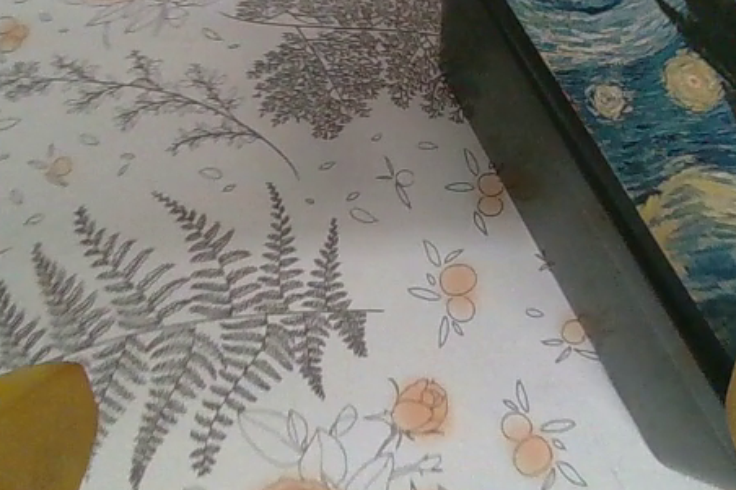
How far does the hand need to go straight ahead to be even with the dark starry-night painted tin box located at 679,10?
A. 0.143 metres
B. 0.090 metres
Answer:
B. 0.090 metres
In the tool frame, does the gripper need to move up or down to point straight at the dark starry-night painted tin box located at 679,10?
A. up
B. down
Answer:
A. up
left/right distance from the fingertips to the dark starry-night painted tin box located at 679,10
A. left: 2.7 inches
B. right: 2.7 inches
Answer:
B. right: 2.7 inches
